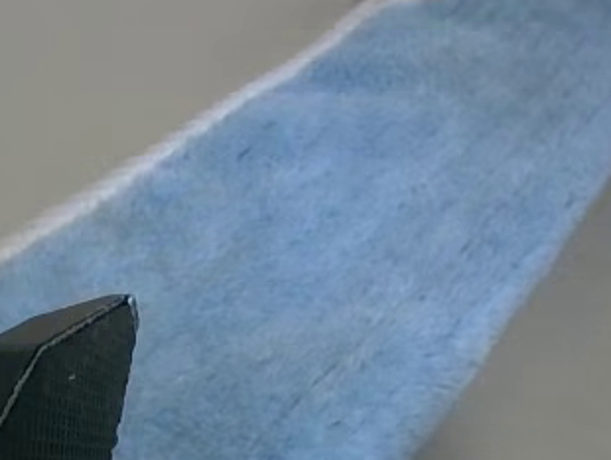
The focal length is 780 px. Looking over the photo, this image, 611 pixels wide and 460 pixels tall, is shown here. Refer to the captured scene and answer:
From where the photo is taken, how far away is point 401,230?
0.632 ft

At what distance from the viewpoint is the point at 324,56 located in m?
0.262

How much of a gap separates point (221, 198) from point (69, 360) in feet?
0.389

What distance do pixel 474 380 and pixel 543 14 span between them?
170 mm

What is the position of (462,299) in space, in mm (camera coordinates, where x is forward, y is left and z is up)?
(176, -36, -16)

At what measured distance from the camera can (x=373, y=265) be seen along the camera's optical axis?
0.183 metres

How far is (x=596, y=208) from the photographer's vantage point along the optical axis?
8.17 inches

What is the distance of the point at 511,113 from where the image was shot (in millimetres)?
234

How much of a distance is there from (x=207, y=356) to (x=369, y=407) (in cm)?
3.4

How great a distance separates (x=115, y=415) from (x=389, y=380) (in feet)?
0.243

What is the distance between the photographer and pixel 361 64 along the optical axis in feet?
0.839

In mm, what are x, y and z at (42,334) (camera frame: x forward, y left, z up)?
(83, 28, -11)

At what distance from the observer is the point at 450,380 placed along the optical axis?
0.526 feet

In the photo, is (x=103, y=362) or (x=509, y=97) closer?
(x=103, y=362)

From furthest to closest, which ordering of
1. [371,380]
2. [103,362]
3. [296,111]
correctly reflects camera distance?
1. [296,111]
2. [371,380]
3. [103,362]

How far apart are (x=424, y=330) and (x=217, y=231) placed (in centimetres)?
5.5

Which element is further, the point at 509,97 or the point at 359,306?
the point at 509,97

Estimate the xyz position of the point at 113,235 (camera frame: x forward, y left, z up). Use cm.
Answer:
(19.1, 4.7, -0.2)

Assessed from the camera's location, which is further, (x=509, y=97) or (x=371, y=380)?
(x=509, y=97)

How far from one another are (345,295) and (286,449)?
0.138 ft

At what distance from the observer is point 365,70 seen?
25.2cm

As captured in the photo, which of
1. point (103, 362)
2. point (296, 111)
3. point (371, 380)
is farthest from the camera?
point (296, 111)

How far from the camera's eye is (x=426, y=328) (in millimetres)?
169
